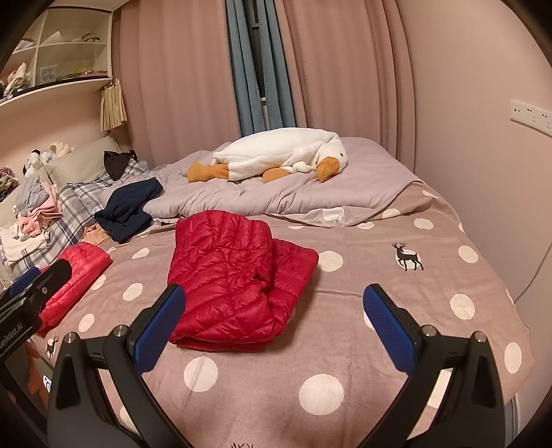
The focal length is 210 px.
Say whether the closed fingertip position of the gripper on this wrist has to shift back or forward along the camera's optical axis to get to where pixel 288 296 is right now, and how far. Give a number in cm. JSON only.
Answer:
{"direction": "forward", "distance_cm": 19.0}

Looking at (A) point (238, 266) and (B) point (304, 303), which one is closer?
(A) point (238, 266)

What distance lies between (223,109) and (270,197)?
40.03 inches

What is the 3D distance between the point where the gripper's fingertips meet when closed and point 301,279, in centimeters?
23.1

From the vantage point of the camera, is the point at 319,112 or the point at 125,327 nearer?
the point at 125,327

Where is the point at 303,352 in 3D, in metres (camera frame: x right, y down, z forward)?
(0.042, 0.208, 0.302)

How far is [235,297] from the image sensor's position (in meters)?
0.292

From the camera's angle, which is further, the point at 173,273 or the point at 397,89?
the point at 397,89

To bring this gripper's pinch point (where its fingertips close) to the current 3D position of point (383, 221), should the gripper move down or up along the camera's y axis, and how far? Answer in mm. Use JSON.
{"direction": "up", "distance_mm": 50}

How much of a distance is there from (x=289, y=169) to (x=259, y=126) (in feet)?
2.313

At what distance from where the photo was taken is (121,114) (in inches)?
45.10

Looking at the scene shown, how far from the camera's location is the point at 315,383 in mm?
252

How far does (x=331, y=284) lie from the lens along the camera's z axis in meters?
0.421

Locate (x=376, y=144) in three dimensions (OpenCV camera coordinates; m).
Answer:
(0.602, -0.489, 1.115)

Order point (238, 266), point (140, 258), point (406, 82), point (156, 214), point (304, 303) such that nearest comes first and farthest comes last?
1. point (238, 266)
2. point (304, 303)
3. point (140, 258)
4. point (156, 214)
5. point (406, 82)

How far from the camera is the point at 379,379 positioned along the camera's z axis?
235 mm

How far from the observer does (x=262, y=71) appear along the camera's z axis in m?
1.147

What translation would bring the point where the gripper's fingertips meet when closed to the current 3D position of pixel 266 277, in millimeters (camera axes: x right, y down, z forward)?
(-18, 44, 194)

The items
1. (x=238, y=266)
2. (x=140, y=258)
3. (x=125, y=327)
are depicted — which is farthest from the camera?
(x=140, y=258)

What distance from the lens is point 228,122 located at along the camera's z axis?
4.392ft

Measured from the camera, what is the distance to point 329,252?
19.98 inches

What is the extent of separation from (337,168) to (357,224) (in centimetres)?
32.0

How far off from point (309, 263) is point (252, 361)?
0.680 feet

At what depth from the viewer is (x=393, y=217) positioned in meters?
0.590

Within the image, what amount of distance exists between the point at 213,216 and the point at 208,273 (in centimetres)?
11.8

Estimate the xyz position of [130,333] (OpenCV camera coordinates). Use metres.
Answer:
(-0.059, 0.044, 0.062)

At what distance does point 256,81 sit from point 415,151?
122.7 centimetres
